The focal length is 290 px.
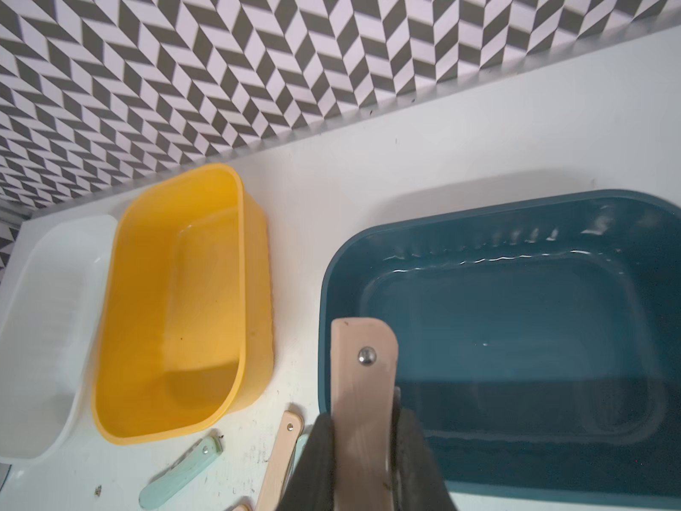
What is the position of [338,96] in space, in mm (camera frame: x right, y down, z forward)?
(-3, -181, 355)

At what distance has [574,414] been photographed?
0.198 meters

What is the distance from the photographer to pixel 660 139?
247 mm

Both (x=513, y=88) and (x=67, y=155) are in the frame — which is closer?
(x=513, y=88)

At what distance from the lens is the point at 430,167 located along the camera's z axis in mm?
300

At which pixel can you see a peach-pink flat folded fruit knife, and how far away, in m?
[362,375], 0.083 m

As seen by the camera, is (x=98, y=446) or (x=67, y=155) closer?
(x=98, y=446)

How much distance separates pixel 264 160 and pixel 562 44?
349mm

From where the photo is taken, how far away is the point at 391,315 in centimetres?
26.1

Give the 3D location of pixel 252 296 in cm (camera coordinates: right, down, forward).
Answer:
(-7.9, 3.5, 25.7)

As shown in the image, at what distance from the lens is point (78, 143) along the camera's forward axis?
0.412 metres

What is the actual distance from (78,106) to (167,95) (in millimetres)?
120

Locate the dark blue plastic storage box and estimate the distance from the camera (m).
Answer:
[326, 284], 0.231 m

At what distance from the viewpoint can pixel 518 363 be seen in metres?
0.219

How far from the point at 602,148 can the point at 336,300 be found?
0.267 meters

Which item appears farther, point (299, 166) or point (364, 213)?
point (299, 166)

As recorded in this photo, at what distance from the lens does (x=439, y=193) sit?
288 millimetres

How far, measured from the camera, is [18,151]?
42.0 cm

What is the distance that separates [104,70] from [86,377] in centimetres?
31.8
